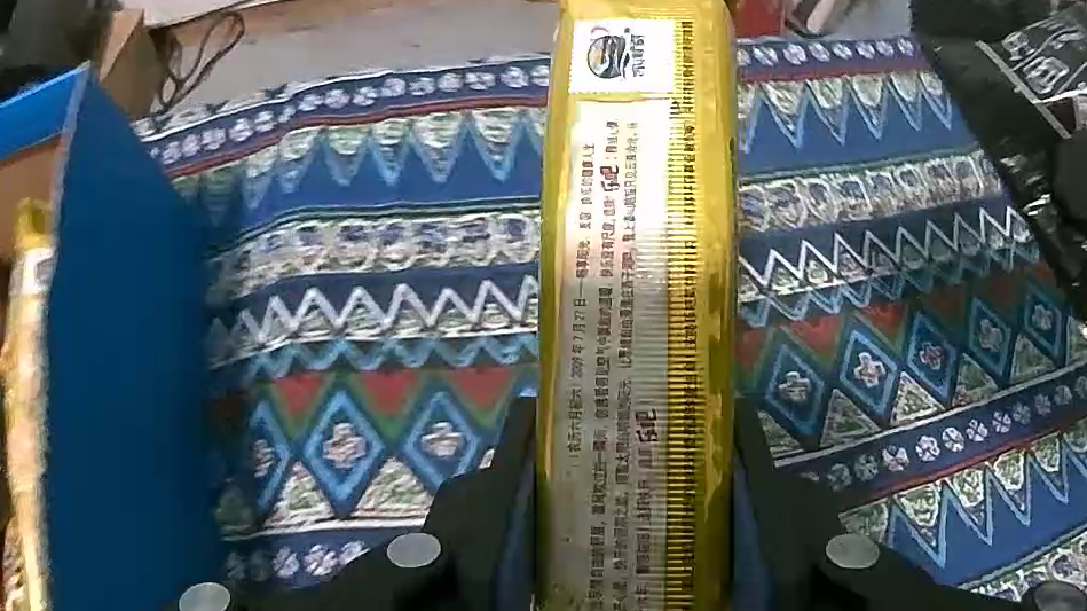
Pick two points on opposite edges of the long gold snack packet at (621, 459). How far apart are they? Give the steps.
Real span ≈ 2.9 cm
Edges: (536, 458), (733, 461)
Apparent span = sqrt((733 - 536)^2 + (461 - 458)^2) = 197 px
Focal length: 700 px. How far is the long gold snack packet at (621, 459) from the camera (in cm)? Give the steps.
Depth = focal length * real span / apparent span = 700 * 2.9 / 197 = 10.3 cm
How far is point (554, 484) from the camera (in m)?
0.099
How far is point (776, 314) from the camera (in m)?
0.300
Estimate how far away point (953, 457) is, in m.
0.271
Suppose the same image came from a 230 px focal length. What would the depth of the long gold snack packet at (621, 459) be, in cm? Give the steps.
Depth = focal length * real span / apparent span = 230 * 2.9 / 197 = 3.4 cm
